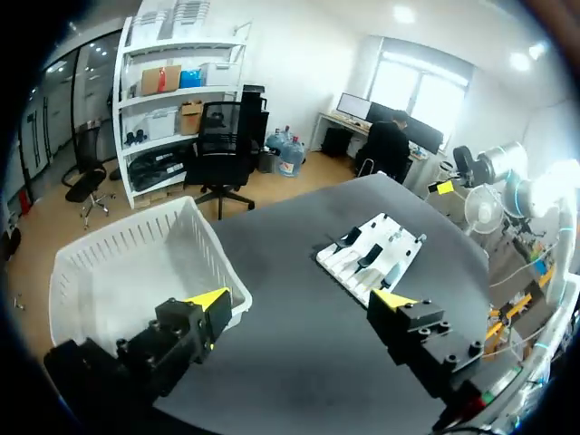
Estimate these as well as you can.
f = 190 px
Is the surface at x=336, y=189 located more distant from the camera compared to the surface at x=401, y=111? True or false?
false
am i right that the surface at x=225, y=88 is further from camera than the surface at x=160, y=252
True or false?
true
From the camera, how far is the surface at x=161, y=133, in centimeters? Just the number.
119
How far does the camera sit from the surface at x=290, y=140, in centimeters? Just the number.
218
